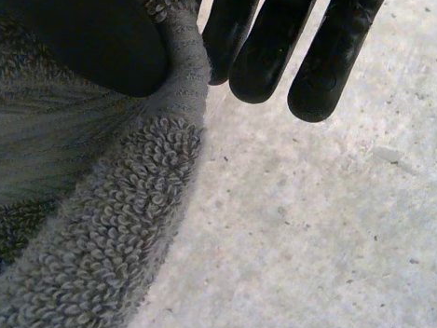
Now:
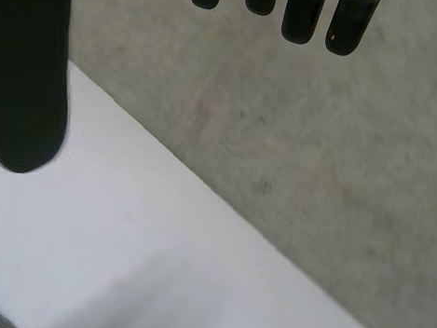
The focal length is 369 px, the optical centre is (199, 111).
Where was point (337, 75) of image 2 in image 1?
[245, 258]
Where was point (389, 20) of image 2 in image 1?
[290, 202]
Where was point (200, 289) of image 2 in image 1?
out of view
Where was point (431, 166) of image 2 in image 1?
out of view
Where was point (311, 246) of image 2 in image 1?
out of view
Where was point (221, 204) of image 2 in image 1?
out of view
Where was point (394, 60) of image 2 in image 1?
[298, 242]
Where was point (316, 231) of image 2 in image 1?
out of view
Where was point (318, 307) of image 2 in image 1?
out of view
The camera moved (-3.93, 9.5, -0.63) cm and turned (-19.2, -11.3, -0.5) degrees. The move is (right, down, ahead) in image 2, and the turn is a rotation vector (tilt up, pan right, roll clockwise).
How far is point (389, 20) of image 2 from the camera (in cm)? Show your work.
Same point in image 1: (290, 202)
Lens distortion: small
With the camera's turn undone = (290, 202) rotated by (19.2, 11.3, 0.5) degrees = (369, 79)
Shift in y = 79 - 20 = 59 px
Pixels from centre = 79 - 111 = -32 px
Depth = (focal length * move down - pixels from centre * move ahead) / shift = (369 * 9.5 - (-32) * (-0.63)) / 59 = (3505.5 - 20.16) / 59 = 3485.34 / 59 = 59.1 cm
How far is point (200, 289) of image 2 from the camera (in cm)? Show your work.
Same point in image 1: out of view, so can't triangulate
Estimated depth ~ 44.5 cm
